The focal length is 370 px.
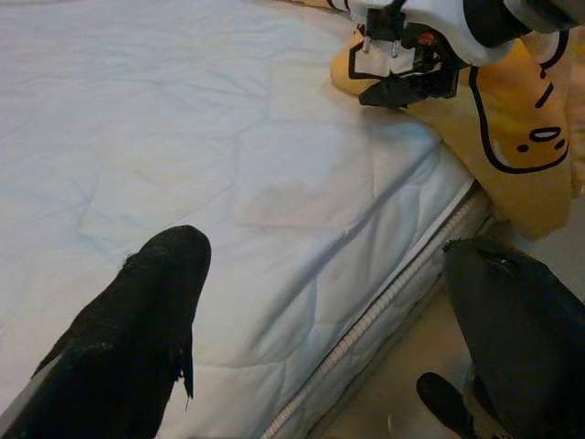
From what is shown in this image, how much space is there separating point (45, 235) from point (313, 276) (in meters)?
0.221

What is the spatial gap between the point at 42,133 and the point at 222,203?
0.689 ft

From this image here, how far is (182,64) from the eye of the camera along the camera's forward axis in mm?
404

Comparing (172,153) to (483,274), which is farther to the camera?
(172,153)

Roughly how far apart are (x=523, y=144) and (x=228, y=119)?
0.277m

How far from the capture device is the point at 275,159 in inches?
12.92

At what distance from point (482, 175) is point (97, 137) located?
0.376 metres

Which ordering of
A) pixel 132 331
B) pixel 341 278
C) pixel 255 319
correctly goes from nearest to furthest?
pixel 132 331 → pixel 255 319 → pixel 341 278

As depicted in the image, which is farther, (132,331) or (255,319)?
(255,319)

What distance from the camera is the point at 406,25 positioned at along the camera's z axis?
24.6 cm

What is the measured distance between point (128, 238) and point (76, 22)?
13.53 inches

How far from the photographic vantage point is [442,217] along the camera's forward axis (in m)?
0.365

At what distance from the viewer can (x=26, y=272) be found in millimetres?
290

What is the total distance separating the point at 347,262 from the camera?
304mm

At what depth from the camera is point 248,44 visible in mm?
411

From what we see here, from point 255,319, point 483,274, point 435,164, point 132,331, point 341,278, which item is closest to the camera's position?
point 132,331

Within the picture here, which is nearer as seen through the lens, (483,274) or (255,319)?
(483,274)

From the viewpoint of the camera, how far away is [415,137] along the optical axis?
13.28 inches

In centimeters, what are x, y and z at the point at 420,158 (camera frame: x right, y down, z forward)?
(11.2, -5.6, 33.7)

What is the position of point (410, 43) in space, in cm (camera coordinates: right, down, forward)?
(7.9, -12.1, 25.5)

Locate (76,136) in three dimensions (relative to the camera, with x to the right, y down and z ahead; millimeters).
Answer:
(-212, -81, 361)

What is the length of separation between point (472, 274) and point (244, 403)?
218 mm

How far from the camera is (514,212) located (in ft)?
1.396
